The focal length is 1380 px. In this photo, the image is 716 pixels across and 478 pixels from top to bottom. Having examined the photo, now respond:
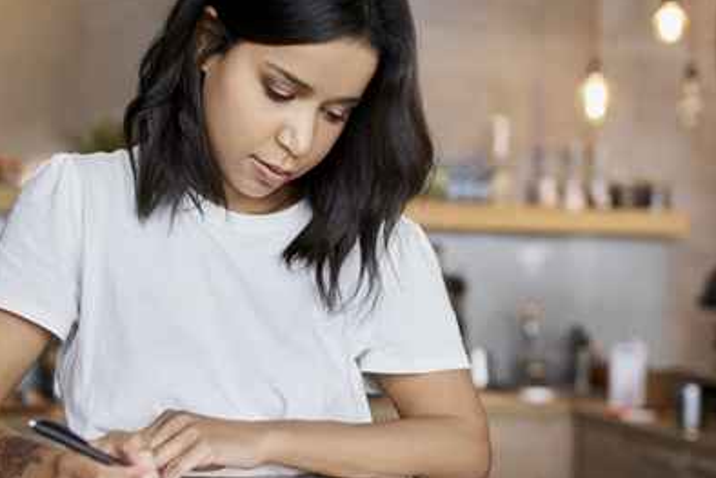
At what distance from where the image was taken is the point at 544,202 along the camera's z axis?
15.6 feet

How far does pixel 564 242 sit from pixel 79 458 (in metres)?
3.99

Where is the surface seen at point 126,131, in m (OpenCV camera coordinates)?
(-0.28, -0.13, 1.64)

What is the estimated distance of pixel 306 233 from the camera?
1642 mm

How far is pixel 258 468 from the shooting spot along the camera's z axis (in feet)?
4.58

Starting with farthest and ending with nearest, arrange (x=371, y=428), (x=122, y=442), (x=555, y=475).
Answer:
(x=555, y=475) > (x=371, y=428) > (x=122, y=442)

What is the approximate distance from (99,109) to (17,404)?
1.07m

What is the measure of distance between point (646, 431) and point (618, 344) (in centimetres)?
94

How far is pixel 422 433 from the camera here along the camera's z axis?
4.99ft

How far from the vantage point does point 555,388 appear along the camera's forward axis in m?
4.85

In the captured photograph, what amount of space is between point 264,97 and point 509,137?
11.4 ft

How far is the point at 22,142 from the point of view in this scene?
4495 millimetres

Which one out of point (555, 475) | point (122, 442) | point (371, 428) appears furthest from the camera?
point (555, 475)

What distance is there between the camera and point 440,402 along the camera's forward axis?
1611 mm

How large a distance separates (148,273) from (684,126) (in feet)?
12.0

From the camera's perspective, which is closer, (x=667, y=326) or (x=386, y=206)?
(x=386, y=206)

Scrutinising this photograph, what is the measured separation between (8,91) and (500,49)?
1.72 m

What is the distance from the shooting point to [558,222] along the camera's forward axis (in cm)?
469

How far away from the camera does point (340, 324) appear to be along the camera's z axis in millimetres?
1636

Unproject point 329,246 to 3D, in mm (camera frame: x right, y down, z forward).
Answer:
(-33, 9, 1630)

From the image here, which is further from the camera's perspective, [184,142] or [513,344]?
[513,344]

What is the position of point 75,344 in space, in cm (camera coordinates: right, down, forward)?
(-33, 12, 158)

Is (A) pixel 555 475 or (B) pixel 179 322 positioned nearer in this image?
(B) pixel 179 322
